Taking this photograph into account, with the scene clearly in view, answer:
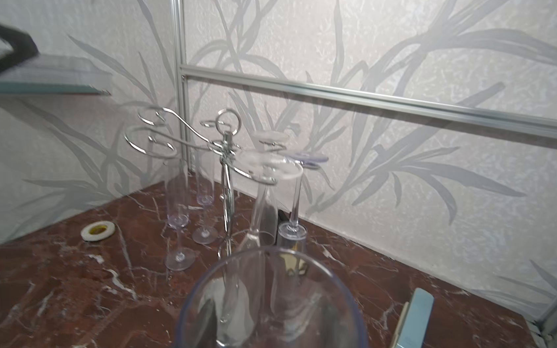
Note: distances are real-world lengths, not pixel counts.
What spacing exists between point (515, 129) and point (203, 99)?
2.892 feet

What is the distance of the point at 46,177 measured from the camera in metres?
0.593

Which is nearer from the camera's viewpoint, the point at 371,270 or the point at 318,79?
the point at 371,270

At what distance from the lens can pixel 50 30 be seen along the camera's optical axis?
0.534 meters

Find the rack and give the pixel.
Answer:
(227, 188)

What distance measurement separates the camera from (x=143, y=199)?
73.4 cm

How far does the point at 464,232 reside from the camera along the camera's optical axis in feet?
1.923

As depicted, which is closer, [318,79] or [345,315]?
[345,315]

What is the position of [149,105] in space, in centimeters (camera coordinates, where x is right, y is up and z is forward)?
(-48.2, 23.8, 80.2)

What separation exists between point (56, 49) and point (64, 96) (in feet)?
0.362

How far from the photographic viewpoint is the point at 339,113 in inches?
25.59

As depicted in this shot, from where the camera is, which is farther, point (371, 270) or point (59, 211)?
point (59, 211)

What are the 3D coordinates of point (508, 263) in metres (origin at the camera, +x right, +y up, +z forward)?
(0.551, -0.202, 0.560)

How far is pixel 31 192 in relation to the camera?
0.570 meters

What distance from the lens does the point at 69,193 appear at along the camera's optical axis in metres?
0.650

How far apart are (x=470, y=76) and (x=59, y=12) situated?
98.0 centimetres

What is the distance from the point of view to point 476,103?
51.1 centimetres

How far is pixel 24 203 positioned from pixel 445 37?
1111 mm
